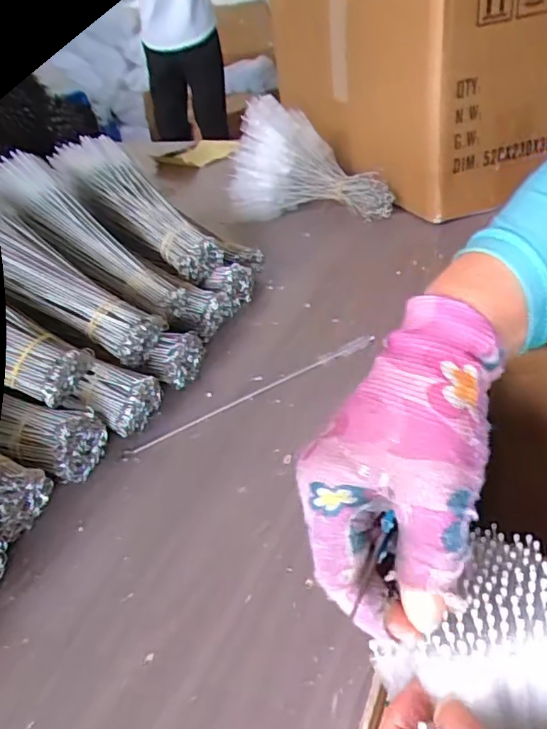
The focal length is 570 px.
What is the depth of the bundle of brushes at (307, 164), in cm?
76.0
